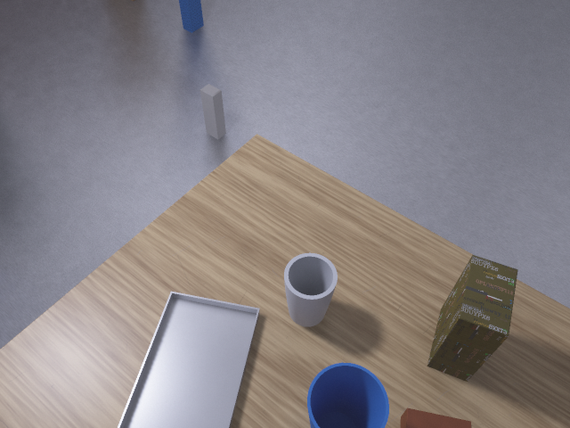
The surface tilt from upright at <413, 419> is 90°.
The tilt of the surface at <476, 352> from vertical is 0°.
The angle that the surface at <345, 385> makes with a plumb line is 6°.
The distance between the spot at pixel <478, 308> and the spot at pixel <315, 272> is 19.2cm.
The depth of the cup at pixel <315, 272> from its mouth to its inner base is 7.9cm.
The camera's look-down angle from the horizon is 52°.
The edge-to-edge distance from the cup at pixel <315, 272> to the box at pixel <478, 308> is 12.9cm.
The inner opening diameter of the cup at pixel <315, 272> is 5.2cm.
